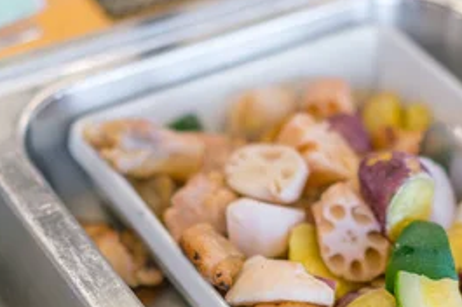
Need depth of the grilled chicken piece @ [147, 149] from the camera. approximately 719 millimeters
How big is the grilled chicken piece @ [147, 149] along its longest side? approximately 52 millimeters
